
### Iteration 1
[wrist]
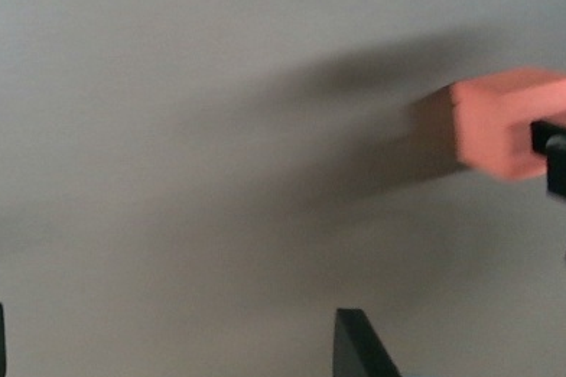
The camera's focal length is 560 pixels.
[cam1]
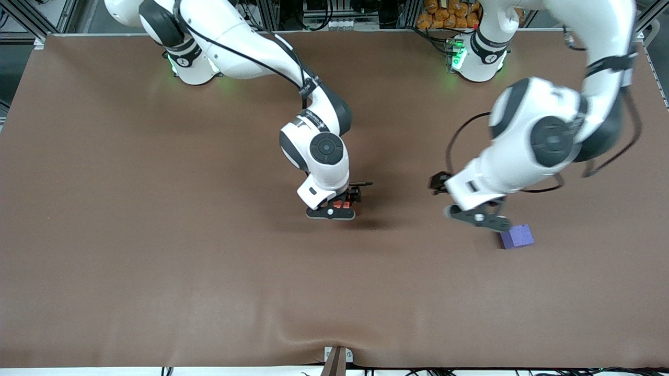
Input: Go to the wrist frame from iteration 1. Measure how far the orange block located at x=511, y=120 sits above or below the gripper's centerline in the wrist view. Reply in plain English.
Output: You need 0.049 meters up.

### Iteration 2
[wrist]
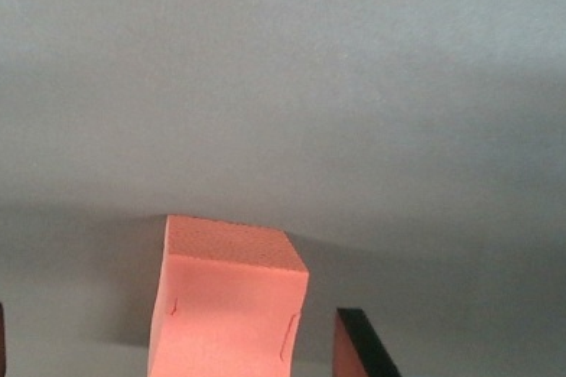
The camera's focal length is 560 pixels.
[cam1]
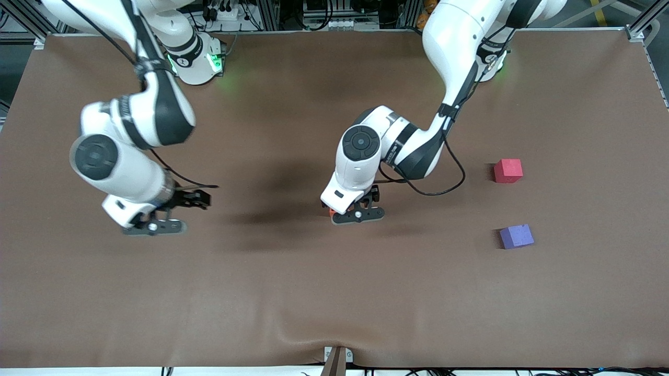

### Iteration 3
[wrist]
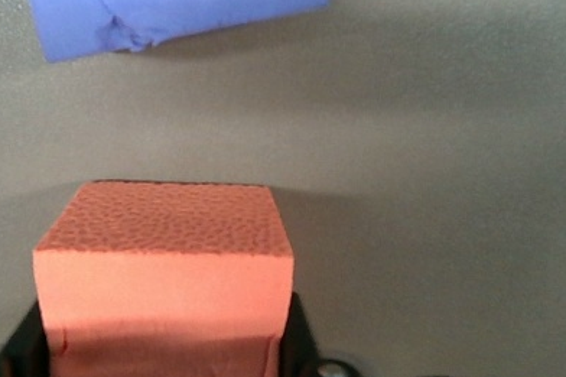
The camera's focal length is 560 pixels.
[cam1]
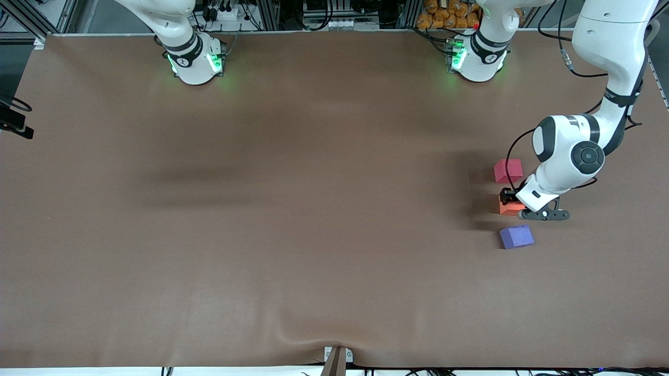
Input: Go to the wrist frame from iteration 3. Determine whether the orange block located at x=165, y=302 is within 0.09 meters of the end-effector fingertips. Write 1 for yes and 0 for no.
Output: 1
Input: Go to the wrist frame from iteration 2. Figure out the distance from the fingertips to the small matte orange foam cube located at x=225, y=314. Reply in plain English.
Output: Looks like 0.055 meters.
